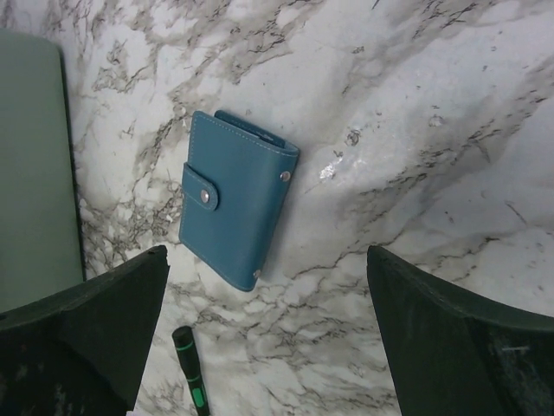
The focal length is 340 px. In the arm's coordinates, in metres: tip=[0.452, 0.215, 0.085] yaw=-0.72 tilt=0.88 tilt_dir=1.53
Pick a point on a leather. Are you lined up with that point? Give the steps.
Leather: pixel (237, 162)
Where the gripper would land if lowered straight down: (338, 222)
Error right in the image ≈ -0.059 m
Error up in the image ≈ 0.035 m
Image right, in the arm's axes = (cos(yaw), sin(yaw)) = (cos(-0.72), sin(-0.72)) = (0.752, -0.659)
Image up, in the arm's axes = (-sin(yaw), cos(yaw)) = (0.659, 0.752)
Move = error right × image right + error up × image up = -0.059 × (0.752, -0.659) + 0.035 × (0.659, 0.752) = (-0.021, 0.065) m
New position = tip + move = (0.452, 0.215) + (-0.021, 0.065) = (0.431, 0.280) m
Distance to move = √((-0.021)² + 0.065²) = 0.068 m
Lined up (within 0.02 m)? 0.068 ≥ 0.02, so no
